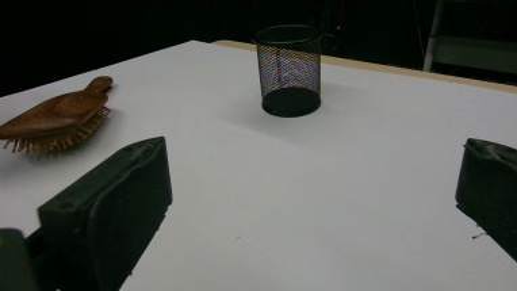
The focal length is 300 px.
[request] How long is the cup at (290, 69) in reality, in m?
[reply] 0.127m end to end.
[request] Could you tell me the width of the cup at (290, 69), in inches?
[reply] About 3.0in across.
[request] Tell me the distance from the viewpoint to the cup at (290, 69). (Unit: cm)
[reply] Roughly 34.9cm.
